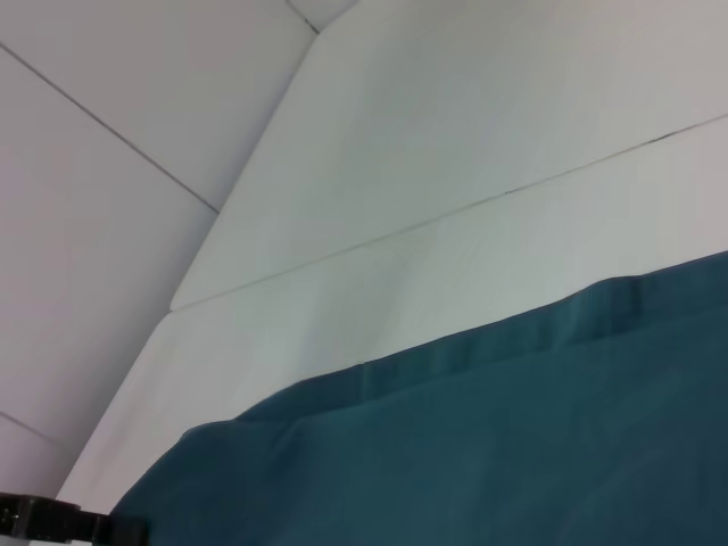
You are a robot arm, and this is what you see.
If I'm looking through this camera, how far away is pixel (688, 242), in centimetres? Answer: 34.8 cm
Is pixel (441, 155) set back farther from the camera than pixel (49, 94)? Write 1 for yes and 0 for no. Answer: 0
Which one is closer to the lens, pixel (520, 488) or pixel (339, 327), in this image? Answer: pixel (520, 488)
Of pixel (652, 346) and pixel (229, 121), which is a longer way from the camera? Answer: pixel (229, 121)
what's the real distance pixel (688, 242) to pixel (229, 121)
(Unit: centimetres) Answer: 87.2 cm
